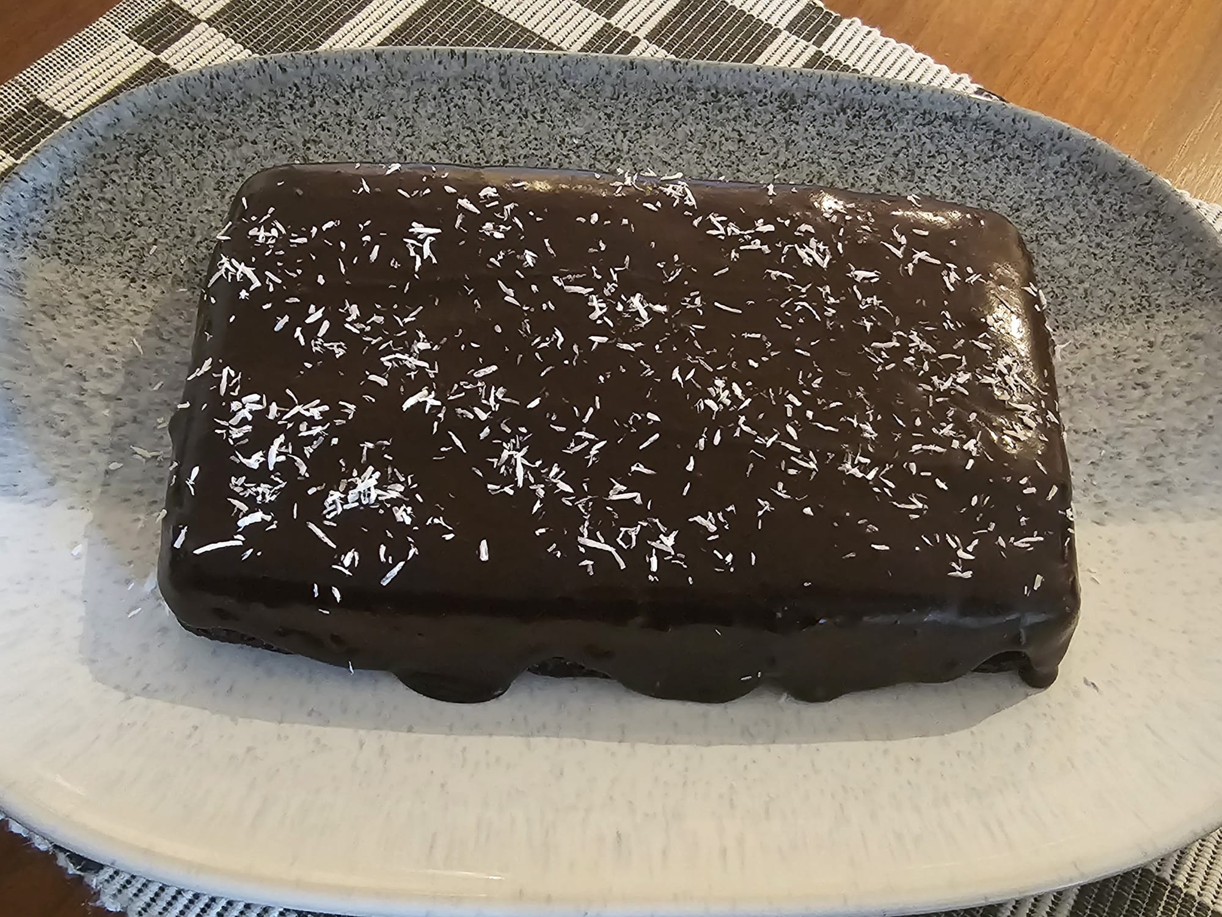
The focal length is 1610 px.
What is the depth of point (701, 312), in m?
0.421
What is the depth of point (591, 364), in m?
0.410
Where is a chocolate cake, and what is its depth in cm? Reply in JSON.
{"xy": [622, 436], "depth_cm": 39.9}
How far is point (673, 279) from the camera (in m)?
0.426
